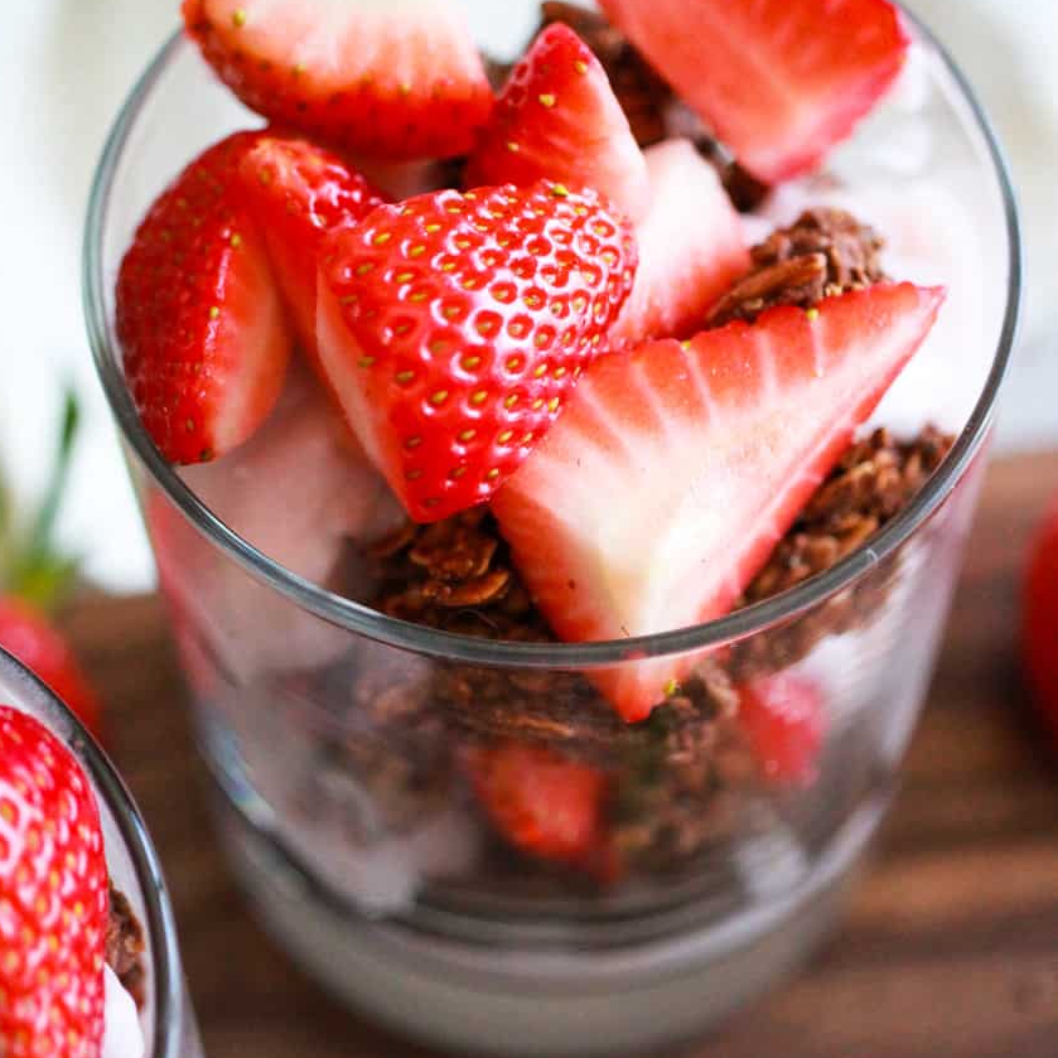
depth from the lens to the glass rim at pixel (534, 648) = 256 millimeters
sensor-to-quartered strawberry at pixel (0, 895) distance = 234 millimeters
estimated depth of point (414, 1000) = 330 millimeters
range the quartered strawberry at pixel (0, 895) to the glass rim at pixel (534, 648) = 50 millimeters
